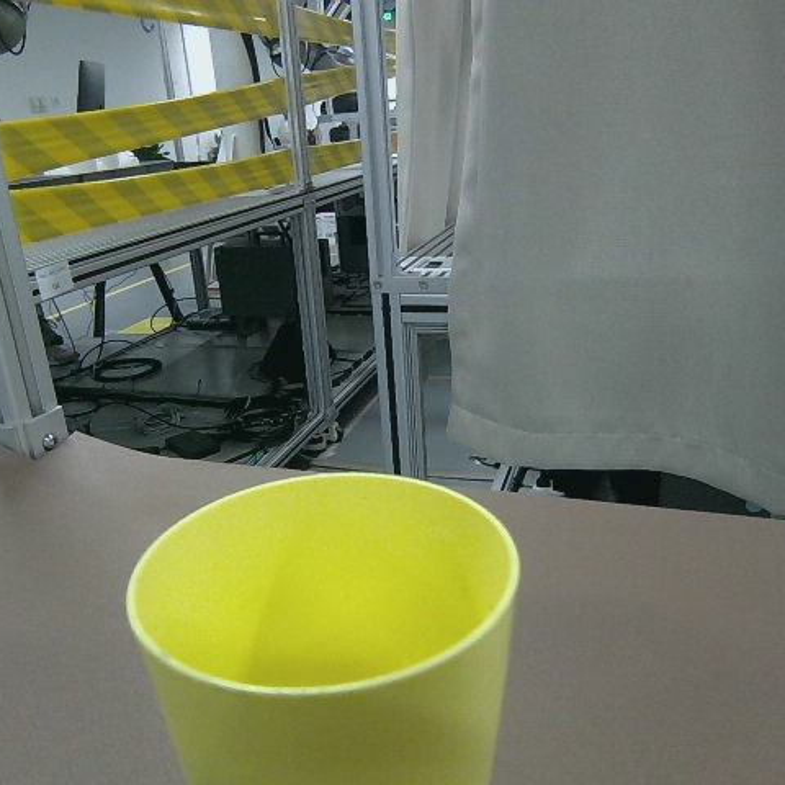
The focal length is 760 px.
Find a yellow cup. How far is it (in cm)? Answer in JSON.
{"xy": [350, 690], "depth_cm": 12.8}
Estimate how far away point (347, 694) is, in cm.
12.8
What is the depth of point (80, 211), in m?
1.369
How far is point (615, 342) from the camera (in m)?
0.871
